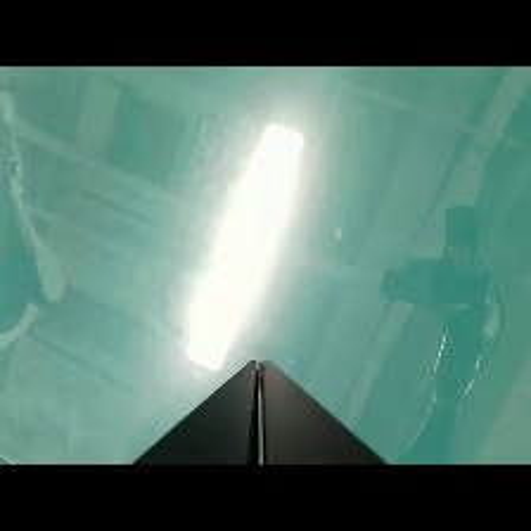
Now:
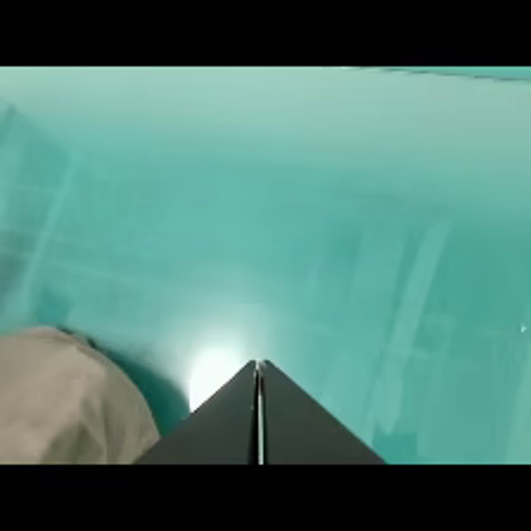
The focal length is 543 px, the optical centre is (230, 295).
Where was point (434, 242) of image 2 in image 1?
out of view
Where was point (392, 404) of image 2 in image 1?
[514, 271]
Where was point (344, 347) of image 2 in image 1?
[461, 187]
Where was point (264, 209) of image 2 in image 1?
out of view
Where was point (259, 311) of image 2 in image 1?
[343, 125]
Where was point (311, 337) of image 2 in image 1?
[415, 169]
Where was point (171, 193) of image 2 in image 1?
out of view
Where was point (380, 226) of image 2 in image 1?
out of view
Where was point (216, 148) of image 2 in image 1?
out of view
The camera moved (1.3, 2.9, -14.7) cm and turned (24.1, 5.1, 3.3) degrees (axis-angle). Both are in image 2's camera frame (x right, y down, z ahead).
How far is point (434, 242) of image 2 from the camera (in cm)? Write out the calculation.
In image 1: out of view, so can't triangulate
Estimated depth: about 54.6 cm
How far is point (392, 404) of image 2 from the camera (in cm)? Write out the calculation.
In image 1: (514, 271)
Lens distortion: small
With the camera's turn undone = (514, 271) rotated by (-24.1, -5.1, -3.3) degrees = (476, 489)
Disparity in y = 489 - 404 = 85 px
Pixels from centre = 489 - 295 = 194 px
Depth = (focal length * move down - pixels from centre * move ahead) / disparity = (543 * 2.9 - 194 * (-14.7)) / 85 = (1574.7 - (-2851.8)) / 85 = 4426.5 / 85 = 52.1 cm
